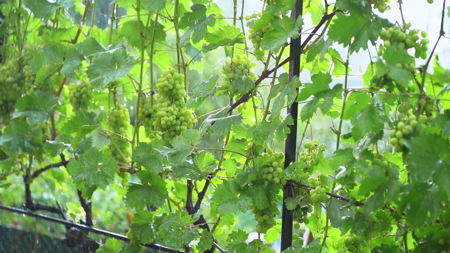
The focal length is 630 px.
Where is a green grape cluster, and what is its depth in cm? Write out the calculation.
Position in the image: (167, 108)
Opposite edges: (164, 138), (172, 67)
Apparent span = sqrt((172 - 164)^2 + (138 - 67)^2) = 71 px
Physical span ≈ 20.2 cm
Depth = focal length * physical span / apparent span = 630 * 20.2 / 71 = 179.2 cm
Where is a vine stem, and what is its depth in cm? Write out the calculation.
Position in the image: (338, 139)
Opposite edges: (320, 251), (349, 45)
Apparent span = sqrt((349 - 320)^2 + (251 - 45)^2) = 208 px
Physical span ≈ 45.3 cm
Depth = focal length * physical span / apparent span = 630 * 45.3 / 208 = 137.2 cm
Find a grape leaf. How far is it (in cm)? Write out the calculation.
Position in the image: (355, 30)
Opposite edges: (328, 31), (386, 25)
Apparent span = sqrt((386 - 328)^2 + (31 - 25)^2) = 58 px
Physical span ≈ 12.1 cm
Depth = focal length * physical span / apparent span = 630 * 12.1 / 58 = 131.4 cm
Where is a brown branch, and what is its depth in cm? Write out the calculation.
Position in the image: (282, 63)
Opposite edges: (228, 112), (337, 10)
Apparent span = sqrt((337 - 228)^2 + (112 - 10)^2) = 149 px
Physical span ≈ 37.3 cm
Depth = focal length * physical span / apparent span = 630 * 37.3 / 149 = 157.7 cm
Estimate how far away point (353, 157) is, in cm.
129.6
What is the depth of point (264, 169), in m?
1.500
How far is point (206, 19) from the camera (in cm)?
159.4
